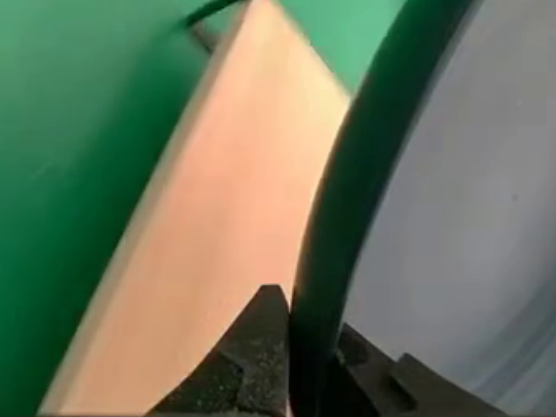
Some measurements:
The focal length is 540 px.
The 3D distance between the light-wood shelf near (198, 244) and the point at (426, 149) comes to 0.09 meters.
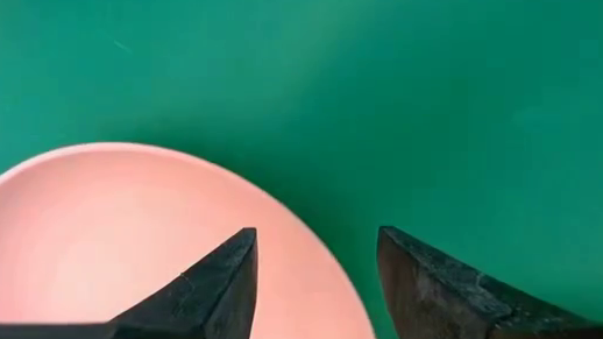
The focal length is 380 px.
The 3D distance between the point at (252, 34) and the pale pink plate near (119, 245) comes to 0.11 meters.
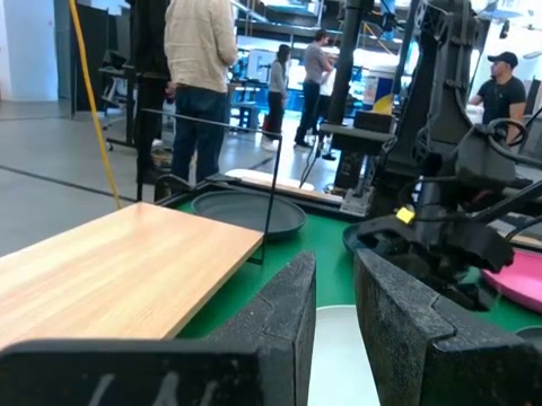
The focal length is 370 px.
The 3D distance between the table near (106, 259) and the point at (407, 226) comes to 0.34 meters.
